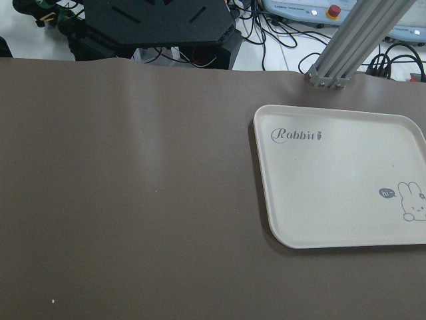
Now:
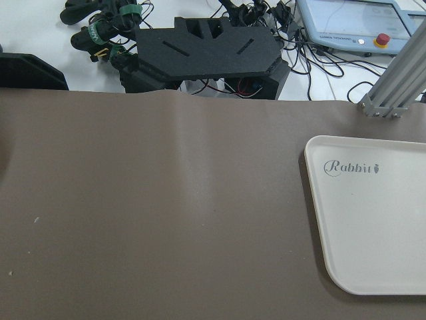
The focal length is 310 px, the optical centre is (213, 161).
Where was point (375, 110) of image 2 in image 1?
[320, 80]
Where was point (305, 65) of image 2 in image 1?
[260, 34]
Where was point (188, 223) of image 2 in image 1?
[140, 190]
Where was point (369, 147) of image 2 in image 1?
[313, 116]
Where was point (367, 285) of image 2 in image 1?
[305, 239]
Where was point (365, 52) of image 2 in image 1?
[317, 23]
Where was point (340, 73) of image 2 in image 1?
[293, 44]
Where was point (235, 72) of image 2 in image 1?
[187, 40]
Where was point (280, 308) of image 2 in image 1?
[227, 263]
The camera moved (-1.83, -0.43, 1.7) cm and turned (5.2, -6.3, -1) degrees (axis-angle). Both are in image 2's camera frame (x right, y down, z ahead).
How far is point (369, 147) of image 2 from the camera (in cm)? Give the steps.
Match in image 1: (313, 116)
Lens distortion: small
With the camera's turn undone = (313, 116) rotated by (-5.2, 6.3, 1) degrees = (352, 145)
Disparity in x = 352 - 369 = -17 px
Pixels from centre = 352 - 213 = 139 px
Depth = (focal length * move right - pixels from centre * move ahead) / disparity = (310 * (-1.83) - 139 * 1.7) / (-17) = (-567.3 - 236.3) / (-17) = -803.6 / (-17) = 47.3 cm
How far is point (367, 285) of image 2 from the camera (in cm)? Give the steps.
Match in image 1: (305, 239)
Lens distortion: small
With the camera's turn undone = (305, 239) rotated by (-5.2, 6.3, 1) degrees = (345, 276)
Disparity in x = 345 - 367 = -22 px
Pixels from centre = 345 - 213 = 132 px
Depth = (focal length * move right - pixels from centre * move ahead) / disparity = (310 * (-1.83) - 132 * 1.7) / (-22) = (-567.3 - 224.4) / (-22) = -791.7 / (-22) = 36.0 cm
